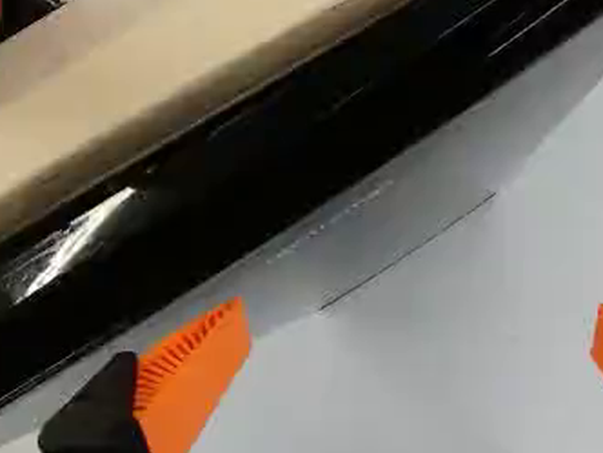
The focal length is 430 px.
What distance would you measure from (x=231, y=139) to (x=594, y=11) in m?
0.149

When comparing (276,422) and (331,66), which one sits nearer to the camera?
(331,66)

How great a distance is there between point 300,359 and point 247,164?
82.2cm

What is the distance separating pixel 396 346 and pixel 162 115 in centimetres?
80.7

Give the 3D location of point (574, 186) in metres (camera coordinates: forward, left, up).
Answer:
(0.832, -0.586, 0.088)

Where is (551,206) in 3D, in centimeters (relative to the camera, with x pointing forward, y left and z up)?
(84.2, -53.2, 4.3)

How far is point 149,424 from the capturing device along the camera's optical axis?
0.132 metres

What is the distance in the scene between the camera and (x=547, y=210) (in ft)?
2.768

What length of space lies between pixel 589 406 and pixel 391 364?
419mm

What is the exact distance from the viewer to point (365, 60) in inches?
6.19

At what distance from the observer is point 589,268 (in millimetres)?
806

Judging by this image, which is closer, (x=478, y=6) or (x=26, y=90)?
(x=478, y=6)

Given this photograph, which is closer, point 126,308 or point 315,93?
point 315,93

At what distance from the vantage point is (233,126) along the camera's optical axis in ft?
0.563

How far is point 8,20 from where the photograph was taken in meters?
0.198

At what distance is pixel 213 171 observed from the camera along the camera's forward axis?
0.174m

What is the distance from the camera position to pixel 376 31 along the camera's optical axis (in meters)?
0.156
